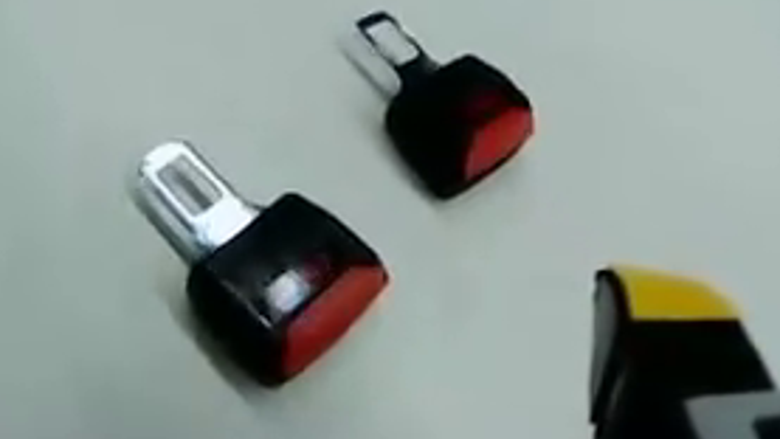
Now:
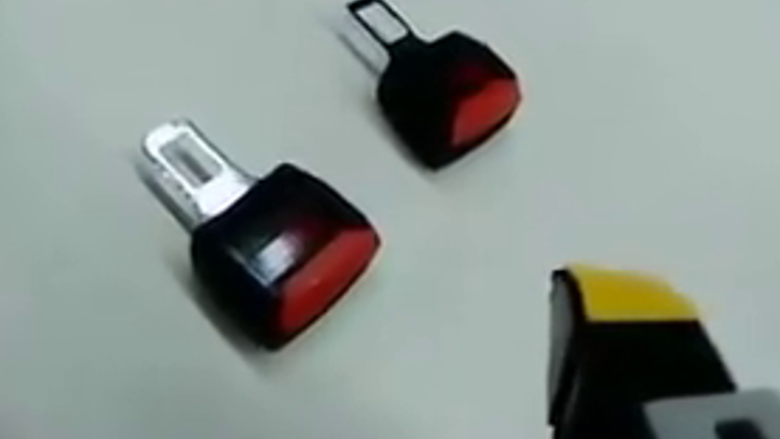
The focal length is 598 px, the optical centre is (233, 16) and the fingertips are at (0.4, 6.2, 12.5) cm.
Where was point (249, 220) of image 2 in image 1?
[251, 254]
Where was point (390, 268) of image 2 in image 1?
[397, 304]
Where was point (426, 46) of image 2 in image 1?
[439, 69]
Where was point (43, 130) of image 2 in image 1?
[32, 145]
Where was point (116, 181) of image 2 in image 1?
[109, 204]
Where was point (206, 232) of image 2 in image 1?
[206, 265]
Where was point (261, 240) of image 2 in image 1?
[264, 275]
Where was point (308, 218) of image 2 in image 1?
[314, 253]
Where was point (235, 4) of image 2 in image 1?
[238, 15]
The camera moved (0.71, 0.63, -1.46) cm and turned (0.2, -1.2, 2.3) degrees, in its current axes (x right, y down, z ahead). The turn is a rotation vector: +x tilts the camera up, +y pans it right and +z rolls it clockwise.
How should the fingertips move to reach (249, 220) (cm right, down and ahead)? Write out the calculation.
Same point in image 1: (251, 254)
Lens distortion: too large to triangulate
Estimated depth ≈ 17.9 cm
Right of the camera ≈ 0.5 cm
Down from the camera ≈ 6.4 cm
From the fingertips = (right, down, depth) - fingertips = (0.5, 6.4, 17.9) - (0.4, 6.2, 12.5) = (0.1, 0.2, 5.4) cm
Would the fingertips close on that exact spot? no
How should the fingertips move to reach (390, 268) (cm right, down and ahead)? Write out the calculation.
Same point in image 1: (397, 304)
Lens distortion: too large to triangulate
Estimated depth ≈ 19.4 cm
Right of the camera ≈ 5.5 cm
Down from the camera ≈ 9.0 cm
From the fingertips = (right, down, depth) - fingertips = (5.5, 9.0, 19.4) - (0.4, 6.2, 12.5) = (5.1, 2.8, 6.9) cm
Would the fingertips close on that exact spot? no
